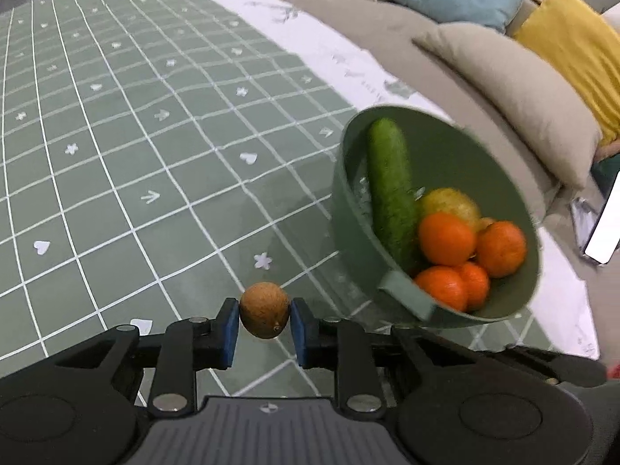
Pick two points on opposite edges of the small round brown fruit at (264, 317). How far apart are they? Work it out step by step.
True size ≈ 2.6 cm
Edges: (264, 282), (264, 339)
Size in the image = 339 - 282 = 57 px
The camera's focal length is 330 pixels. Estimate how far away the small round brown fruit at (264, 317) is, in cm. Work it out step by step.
Distance from the camera = focal length * true size / size in the image = 330 * 2.6 / 57 = 15.1 cm
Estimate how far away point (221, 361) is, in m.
0.10
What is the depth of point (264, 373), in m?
0.20
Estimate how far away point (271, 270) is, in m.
0.24
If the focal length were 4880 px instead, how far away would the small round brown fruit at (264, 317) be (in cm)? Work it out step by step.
Distance from the camera = focal length * true size / size in the image = 4880 * 2.6 / 57 = 222.6 cm
